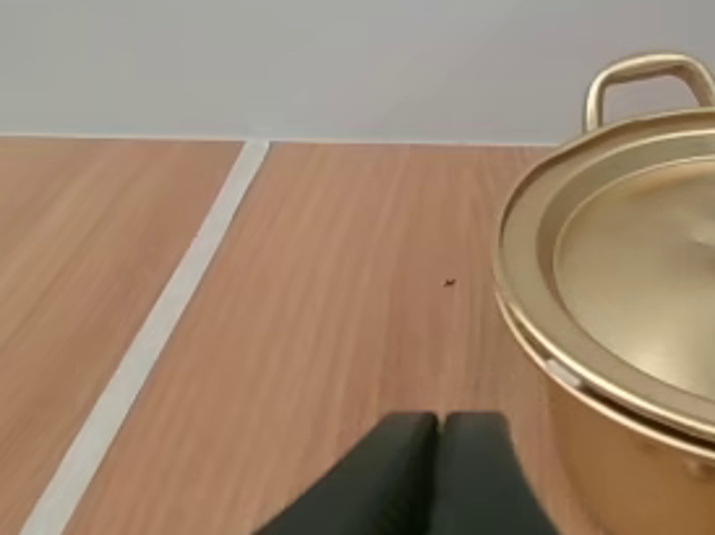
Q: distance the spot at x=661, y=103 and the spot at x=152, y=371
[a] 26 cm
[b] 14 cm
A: [a]
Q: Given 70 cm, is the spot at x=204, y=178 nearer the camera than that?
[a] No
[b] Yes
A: [b]
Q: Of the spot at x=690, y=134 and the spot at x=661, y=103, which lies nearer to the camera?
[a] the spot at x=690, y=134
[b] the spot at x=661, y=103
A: [a]
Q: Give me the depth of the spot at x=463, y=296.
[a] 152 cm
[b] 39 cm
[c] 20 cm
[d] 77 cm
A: [b]
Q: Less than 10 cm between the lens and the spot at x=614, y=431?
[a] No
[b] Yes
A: [a]
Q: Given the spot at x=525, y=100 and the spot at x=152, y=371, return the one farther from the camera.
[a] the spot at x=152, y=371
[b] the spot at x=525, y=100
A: [b]
